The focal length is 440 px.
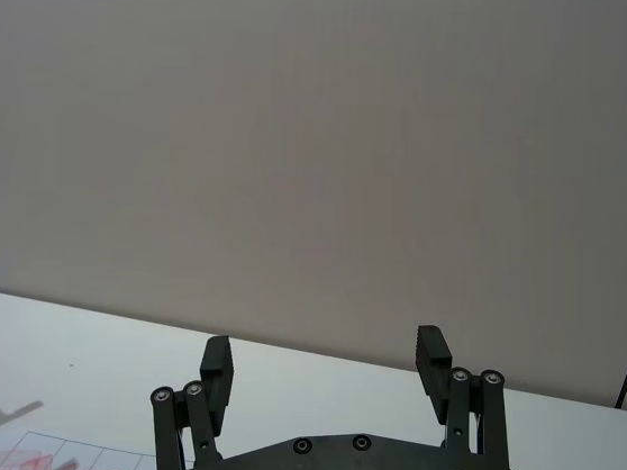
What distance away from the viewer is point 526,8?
0.287m

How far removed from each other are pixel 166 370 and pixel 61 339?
5.14 inches

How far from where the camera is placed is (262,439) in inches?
14.01

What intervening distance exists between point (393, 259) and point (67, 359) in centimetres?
33.0

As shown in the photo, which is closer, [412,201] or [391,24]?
[391,24]

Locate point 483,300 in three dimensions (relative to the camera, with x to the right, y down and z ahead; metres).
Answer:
(0.147, 0.057, 0.381)

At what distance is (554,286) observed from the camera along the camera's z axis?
1.180ft

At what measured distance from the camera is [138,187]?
0.425 m

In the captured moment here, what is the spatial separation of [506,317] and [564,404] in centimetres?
9.4

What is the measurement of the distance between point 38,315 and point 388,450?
512mm

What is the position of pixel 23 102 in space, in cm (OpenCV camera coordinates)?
(-27.9, -12.7, 41.9)

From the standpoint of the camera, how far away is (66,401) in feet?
1.262

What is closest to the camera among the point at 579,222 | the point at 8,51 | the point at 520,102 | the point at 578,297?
the point at 520,102

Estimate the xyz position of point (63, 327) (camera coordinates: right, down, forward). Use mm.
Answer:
(-270, 100, 475)

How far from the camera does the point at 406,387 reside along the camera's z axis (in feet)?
1.326

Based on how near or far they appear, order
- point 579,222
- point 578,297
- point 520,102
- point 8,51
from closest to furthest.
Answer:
point 520,102, point 579,222, point 578,297, point 8,51

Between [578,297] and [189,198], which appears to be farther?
[189,198]

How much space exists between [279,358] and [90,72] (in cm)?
31.7

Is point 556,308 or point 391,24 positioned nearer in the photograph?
point 391,24

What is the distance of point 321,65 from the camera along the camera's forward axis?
13.20 inches

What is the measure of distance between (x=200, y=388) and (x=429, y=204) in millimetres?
264

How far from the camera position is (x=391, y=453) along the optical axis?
9.8 centimetres

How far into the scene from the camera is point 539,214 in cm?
33.9
